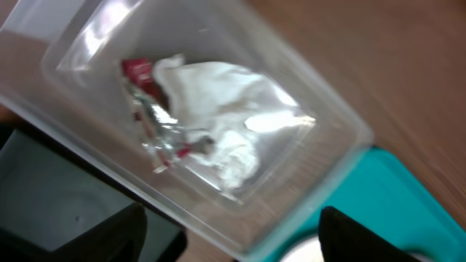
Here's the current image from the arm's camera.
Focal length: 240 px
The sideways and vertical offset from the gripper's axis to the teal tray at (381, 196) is 0.224 meters right and 0.172 meters down.
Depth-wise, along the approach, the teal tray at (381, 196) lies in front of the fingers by 0.207 meters.
